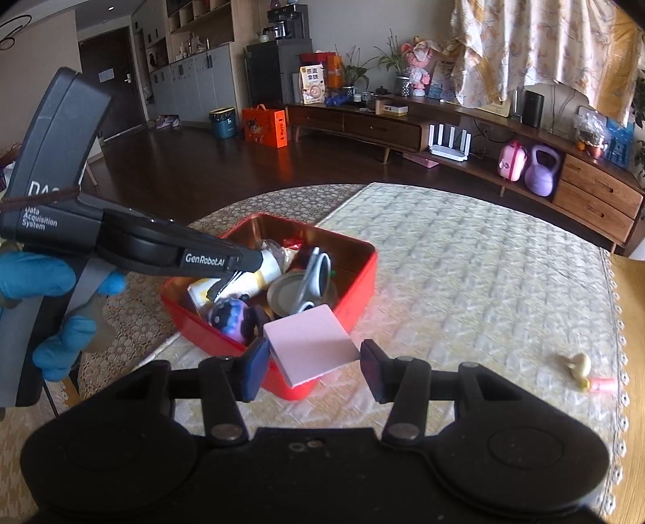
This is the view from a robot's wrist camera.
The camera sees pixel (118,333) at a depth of thirty-three centimetres.
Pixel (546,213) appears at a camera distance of one hundred twenty-seven centimetres.
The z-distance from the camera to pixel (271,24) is one hundred ninety-one centimetres.
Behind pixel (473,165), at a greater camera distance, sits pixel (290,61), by forty-one centimetres.
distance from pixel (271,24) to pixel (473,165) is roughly two hundred seven centimetres
